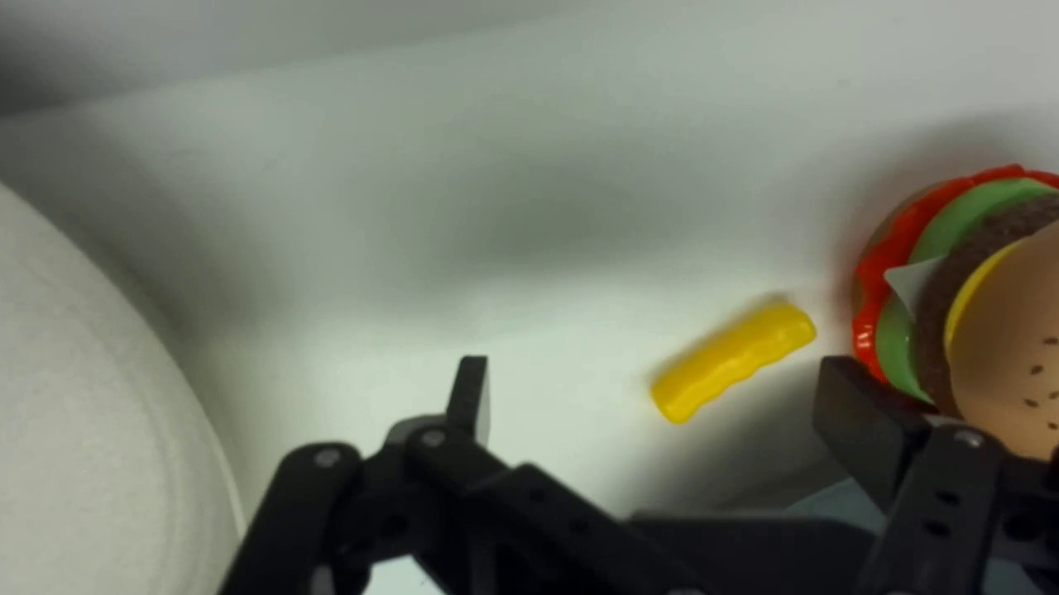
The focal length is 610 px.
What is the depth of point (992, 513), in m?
0.088
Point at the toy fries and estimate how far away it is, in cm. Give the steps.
Location: (733, 362)
Opposite edges: (658, 405), (804, 313)
Apparent size = √((804 - 658)² + (405 - 313)²) = 173 px
Real size ≈ 5.3 cm
Distance = focal length × real size / apparent size = 610 × 5.3 / 173 = 18.7 cm
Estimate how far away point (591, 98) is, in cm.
16.5
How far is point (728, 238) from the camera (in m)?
0.183
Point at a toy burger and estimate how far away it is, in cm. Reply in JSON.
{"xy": [1005, 338], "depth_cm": 14.0}
